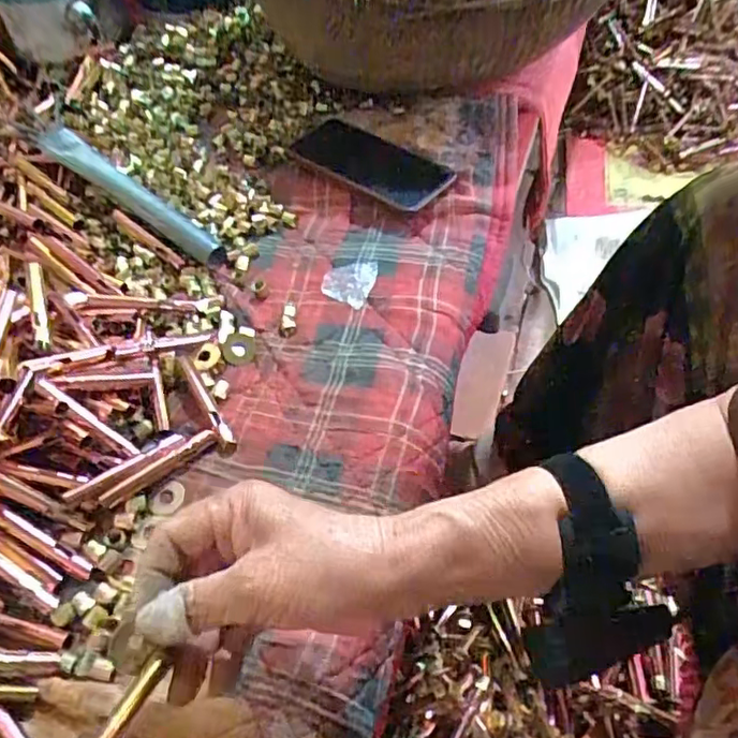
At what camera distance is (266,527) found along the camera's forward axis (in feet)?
0.957

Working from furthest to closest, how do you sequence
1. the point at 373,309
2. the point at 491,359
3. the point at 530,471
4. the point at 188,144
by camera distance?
1. the point at 491,359
2. the point at 188,144
3. the point at 373,309
4. the point at 530,471

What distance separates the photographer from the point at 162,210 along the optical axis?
22.16 inches

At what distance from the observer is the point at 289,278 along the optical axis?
0.547 meters

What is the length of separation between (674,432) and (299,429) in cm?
24.1

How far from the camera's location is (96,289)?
1.696 feet

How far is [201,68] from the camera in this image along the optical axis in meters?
0.728

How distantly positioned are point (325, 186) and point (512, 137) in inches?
8.58

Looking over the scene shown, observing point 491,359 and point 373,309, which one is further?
point 491,359

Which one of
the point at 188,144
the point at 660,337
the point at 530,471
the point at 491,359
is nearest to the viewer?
the point at 530,471

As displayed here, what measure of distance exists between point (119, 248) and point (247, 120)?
20.8cm

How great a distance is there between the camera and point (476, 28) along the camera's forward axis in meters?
0.567

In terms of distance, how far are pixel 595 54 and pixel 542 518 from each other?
166.9cm

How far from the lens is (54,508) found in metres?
0.411

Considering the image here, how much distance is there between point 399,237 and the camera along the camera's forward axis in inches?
22.45

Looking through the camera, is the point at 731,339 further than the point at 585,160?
No

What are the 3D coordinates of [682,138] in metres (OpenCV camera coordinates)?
(0.730, -0.536, 1.490)

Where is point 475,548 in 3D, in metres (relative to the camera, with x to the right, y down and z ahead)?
(0.049, 0.083, 0.296)

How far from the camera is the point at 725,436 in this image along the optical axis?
31.8 centimetres

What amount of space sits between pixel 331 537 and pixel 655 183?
1.397 metres

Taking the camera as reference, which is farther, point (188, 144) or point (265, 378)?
point (188, 144)

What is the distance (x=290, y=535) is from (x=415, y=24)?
0.469 meters

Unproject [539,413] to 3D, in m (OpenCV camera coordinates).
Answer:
(0.149, 0.039, 0.561)
